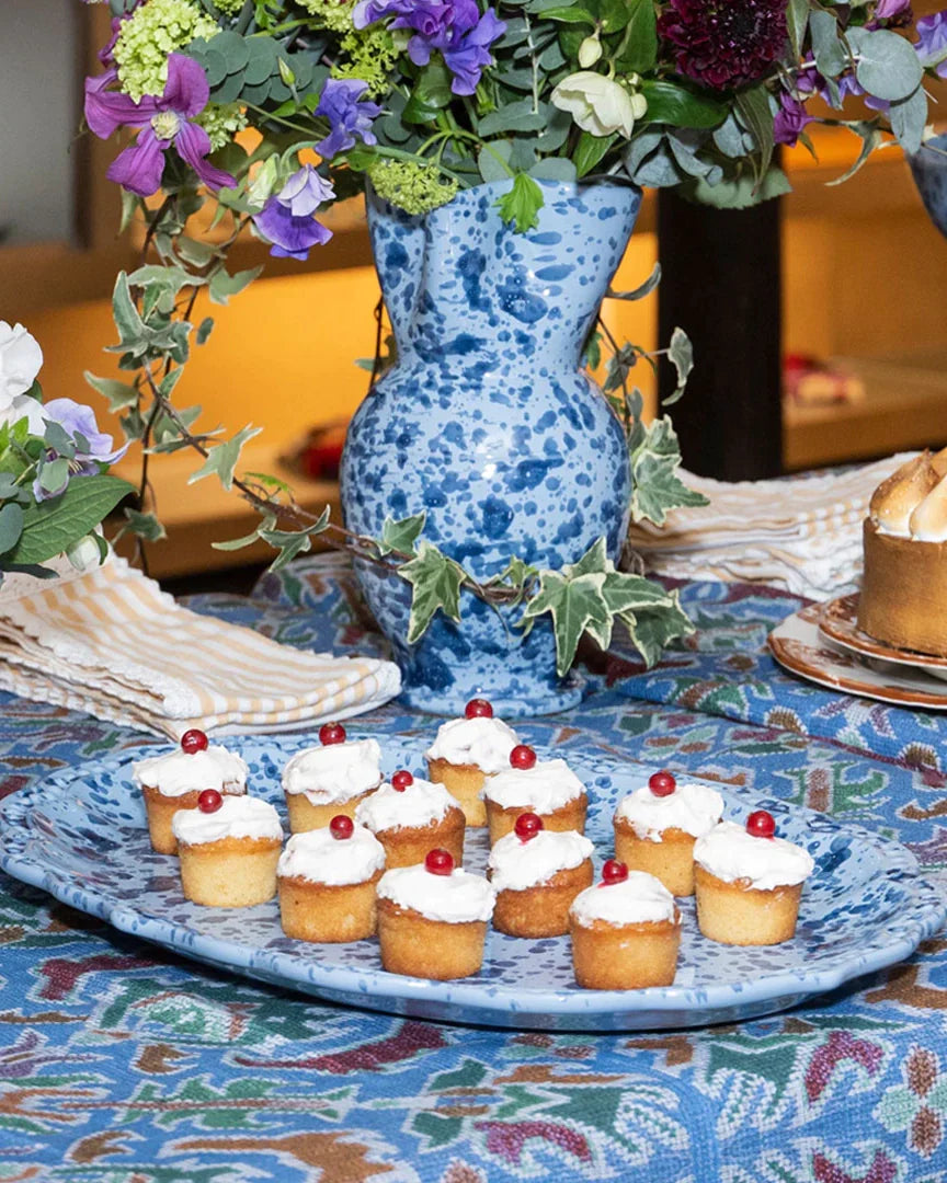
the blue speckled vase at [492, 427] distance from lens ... 1.55 metres.
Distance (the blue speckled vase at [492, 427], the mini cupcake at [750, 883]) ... 0.42 metres.
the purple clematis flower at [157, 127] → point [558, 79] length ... 0.21 metres.
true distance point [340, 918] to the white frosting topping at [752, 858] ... 0.18 metres.
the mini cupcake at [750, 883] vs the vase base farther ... The vase base.
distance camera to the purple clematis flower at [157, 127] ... 1.45 metres.
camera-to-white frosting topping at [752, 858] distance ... 1.21 metres.
